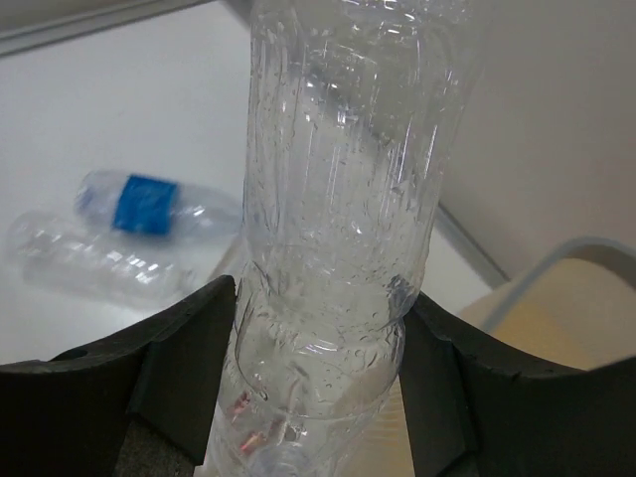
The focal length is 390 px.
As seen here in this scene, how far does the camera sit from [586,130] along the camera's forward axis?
1.419 feet

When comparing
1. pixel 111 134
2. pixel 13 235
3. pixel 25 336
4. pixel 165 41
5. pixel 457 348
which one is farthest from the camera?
pixel 165 41

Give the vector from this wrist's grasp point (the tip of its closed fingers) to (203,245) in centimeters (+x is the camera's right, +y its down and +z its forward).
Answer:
(-15.8, -0.5, 36.7)

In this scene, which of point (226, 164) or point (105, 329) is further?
point (226, 164)

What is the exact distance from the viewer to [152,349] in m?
0.081

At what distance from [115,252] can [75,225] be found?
6.3 cm

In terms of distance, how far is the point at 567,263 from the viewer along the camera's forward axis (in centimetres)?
29.8

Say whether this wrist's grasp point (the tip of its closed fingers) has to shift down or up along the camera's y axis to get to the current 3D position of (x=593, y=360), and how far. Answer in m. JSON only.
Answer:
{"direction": "down", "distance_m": 0.098}

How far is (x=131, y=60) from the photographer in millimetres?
614

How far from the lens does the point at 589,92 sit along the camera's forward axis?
0.412 meters

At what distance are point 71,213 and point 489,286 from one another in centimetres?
60.3

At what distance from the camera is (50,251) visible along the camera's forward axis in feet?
1.514

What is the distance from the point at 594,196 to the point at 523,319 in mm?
204

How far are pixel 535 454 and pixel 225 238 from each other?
50.5cm

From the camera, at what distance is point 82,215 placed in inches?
19.29

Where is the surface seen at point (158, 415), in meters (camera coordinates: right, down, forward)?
(-0.036, 0.038, 0.082)

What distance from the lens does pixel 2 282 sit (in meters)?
0.434

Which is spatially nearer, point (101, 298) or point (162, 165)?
point (101, 298)

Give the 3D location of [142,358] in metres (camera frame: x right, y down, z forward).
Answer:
(-0.036, 0.024, 0.076)

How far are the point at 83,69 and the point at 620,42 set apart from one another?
0.687 metres

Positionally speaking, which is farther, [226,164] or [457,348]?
[226,164]

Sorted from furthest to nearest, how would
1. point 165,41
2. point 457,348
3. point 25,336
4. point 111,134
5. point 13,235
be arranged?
point 165,41 > point 111,134 > point 13,235 > point 25,336 > point 457,348

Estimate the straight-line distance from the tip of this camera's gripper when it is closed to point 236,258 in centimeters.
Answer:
38.9

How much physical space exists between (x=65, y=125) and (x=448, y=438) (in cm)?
63.0

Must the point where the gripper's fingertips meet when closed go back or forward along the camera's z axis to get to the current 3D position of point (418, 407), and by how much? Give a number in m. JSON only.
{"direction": "back", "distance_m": 0.045}

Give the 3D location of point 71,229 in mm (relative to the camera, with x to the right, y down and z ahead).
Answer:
(-317, -8, 478)

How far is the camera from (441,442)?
0.083 m
